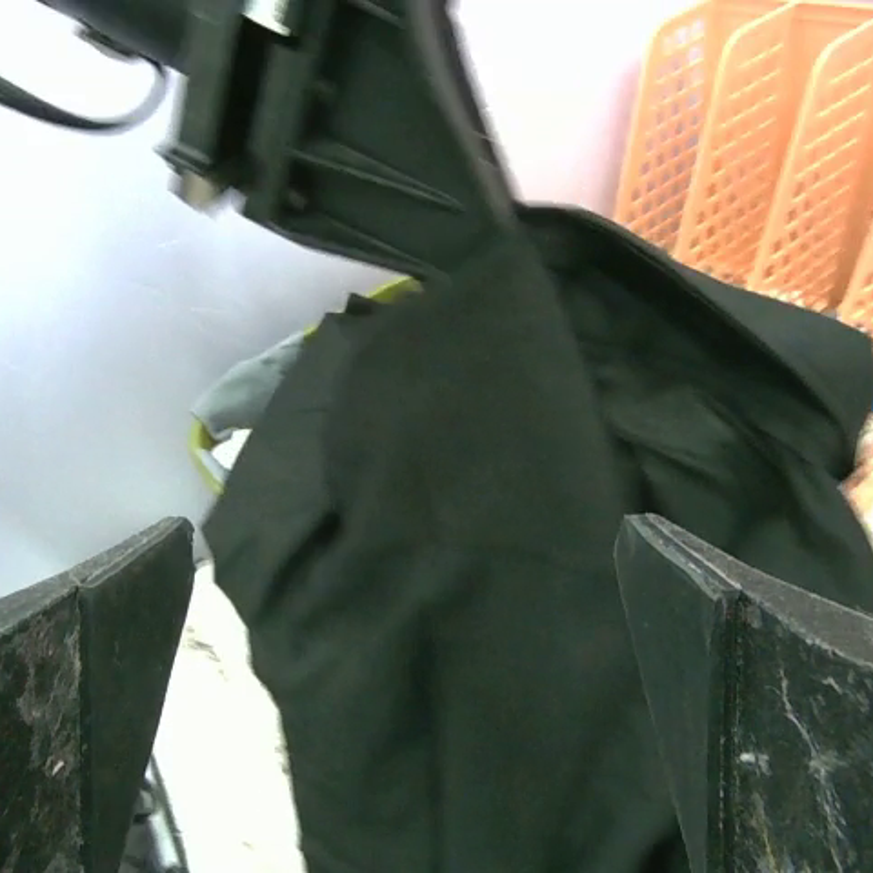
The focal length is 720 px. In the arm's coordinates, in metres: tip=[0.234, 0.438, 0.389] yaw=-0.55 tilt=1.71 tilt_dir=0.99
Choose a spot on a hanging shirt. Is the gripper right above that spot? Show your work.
Hanging shirt: pixel (453, 419)
Where the gripper would land: (534, 856)
Offset right in the picture ≈ 0.004 m
Offset up in the picture ≈ 0.082 m
Picture right, in the arm's axes = (cos(yaw), sin(yaw)) = (cos(-0.55), sin(-0.55)) = (0.853, -0.523)
Picture up, in the arm's axes = (-sin(yaw), cos(yaw)) = (0.523, 0.853)
Move = offset right · picture right + offset up · picture up = 0.004 · (0.853, -0.523) + 0.082 · (0.523, 0.853) = (0.046, 0.068) m
Target = tip + move = (0.234, 0.438) + (0.046, 0.068) = (0.280, 0.506) m
Distance to move = √(0.046² + 0.068²) = 0.082 m
Lined up (within 0.02 m)? 0.082 ≥ 0.02, so no
